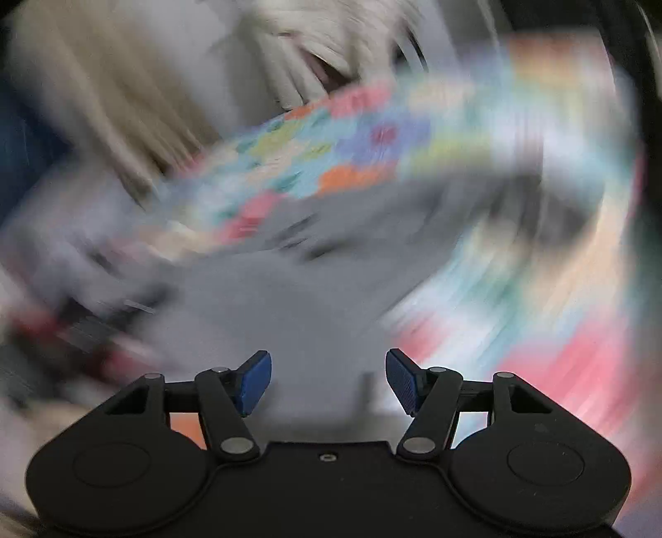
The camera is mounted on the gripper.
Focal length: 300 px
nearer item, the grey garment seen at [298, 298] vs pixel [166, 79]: The grey garment seen at [298, 298]
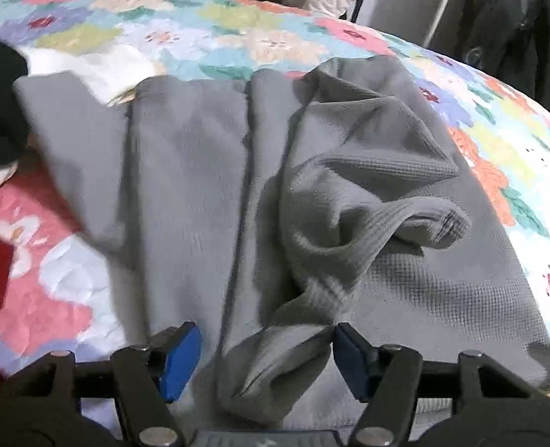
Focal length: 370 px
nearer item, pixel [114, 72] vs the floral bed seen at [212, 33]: Pixel [114, 72]
